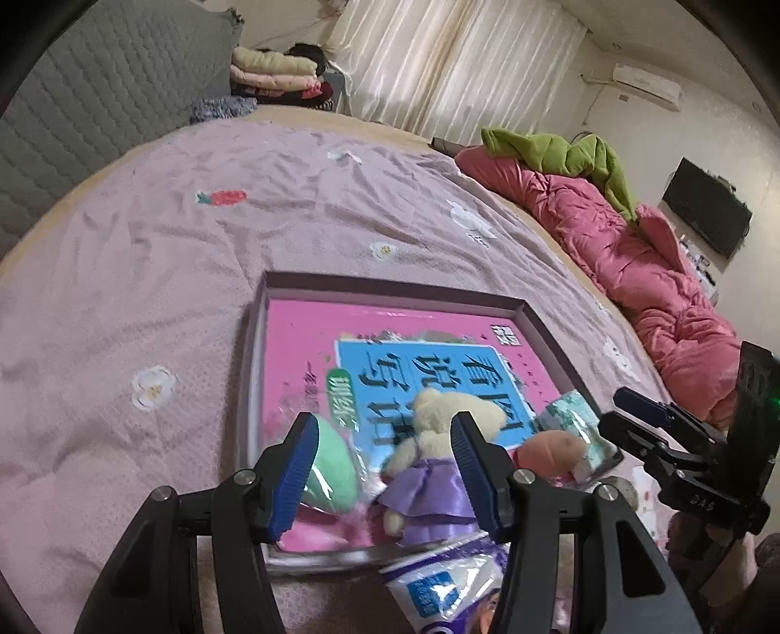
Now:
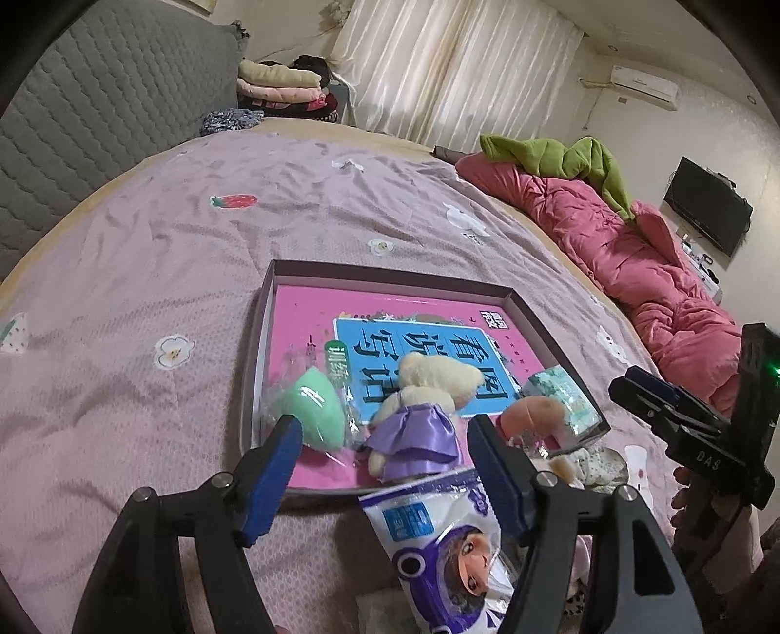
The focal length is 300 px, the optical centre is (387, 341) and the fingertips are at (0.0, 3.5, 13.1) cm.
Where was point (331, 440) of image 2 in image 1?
[339, 498]
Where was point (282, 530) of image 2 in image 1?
[295, 598]
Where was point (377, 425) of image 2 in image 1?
[391, 475]
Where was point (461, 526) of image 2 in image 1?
[488, 592]
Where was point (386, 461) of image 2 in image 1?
[405, 523]
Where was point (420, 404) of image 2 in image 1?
[442, 458]
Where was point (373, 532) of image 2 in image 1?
[397, 607]
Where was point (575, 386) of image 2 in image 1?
[592, 413]
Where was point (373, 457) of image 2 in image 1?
[390, 516]
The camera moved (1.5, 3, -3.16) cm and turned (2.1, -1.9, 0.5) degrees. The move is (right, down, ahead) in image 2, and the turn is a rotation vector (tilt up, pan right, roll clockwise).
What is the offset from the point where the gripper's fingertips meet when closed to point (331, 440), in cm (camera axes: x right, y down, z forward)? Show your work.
Match in image 1: (339, 498)
Lens distortion: too large to triangulate
Estimated depth: about 16.4 cm
Right of the camera: about -3.2 cm
Down from the camera: about 5.7 cm
From the fingertips = (right, down, depth) - fingertips = (-3.2, 5.7, 16.4) - (0.0, 3.5, 13.1) = (-3.2, 2.2, 3.3) cm
Between the fingers? no
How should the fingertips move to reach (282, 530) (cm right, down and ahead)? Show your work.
Match in image 1: (295, 598)
Lens distortion: too large to triangulate
Estimated depth: about 13.2 cm
Right of the camera: about -5.7 cm
Down from the camera: about 10.3 cm
From the fingertips = (right, down, depth) - fingertips = (-5.7, 10.3, 13.2) - (0.0, 3.5, 13.1) = (-5.7, 6.8, 0.1) cm
Between the fingers? no
